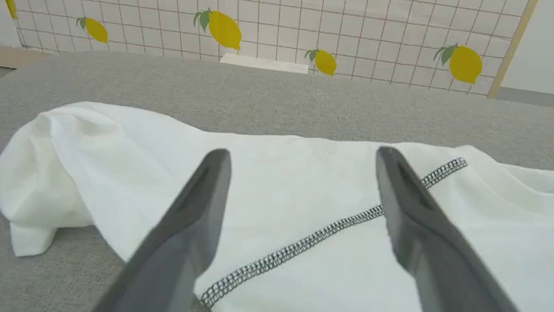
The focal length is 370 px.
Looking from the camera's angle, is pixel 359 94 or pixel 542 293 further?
pixel 359 94

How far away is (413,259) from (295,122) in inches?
9.92

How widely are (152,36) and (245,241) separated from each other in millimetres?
860

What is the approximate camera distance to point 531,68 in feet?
3.33

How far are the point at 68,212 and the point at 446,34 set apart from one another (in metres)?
0.85

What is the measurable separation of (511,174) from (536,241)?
49mm

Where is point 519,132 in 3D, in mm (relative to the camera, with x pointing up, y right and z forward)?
(23, 230, 345)

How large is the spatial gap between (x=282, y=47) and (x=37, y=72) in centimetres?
60.5

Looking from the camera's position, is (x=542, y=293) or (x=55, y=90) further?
(x=55, y=90)

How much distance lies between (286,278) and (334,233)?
1.65 inches

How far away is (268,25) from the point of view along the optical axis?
0.88 m

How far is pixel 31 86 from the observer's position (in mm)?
373

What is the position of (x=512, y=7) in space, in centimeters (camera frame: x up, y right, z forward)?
(32.2, 51.2, 77.2)

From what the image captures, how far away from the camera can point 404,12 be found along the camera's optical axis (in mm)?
813

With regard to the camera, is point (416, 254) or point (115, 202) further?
point (115, 202)

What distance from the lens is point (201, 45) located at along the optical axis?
93.9 centimetres

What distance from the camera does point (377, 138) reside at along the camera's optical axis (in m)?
0.32

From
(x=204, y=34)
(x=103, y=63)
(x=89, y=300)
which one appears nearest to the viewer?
(x=89, y=300)

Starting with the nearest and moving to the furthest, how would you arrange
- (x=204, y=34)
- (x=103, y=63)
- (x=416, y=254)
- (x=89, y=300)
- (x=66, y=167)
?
(x=416, y=254), (x=89, y=300), (x=66, y=167), (x=103, y=63), (x=204, y=34)

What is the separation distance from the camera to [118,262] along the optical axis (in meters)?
0.21

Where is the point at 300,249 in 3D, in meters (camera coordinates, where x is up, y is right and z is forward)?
(-0.054, 0.014, 0.221)

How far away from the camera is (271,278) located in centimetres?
20.8

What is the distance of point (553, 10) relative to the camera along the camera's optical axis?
2.992ft
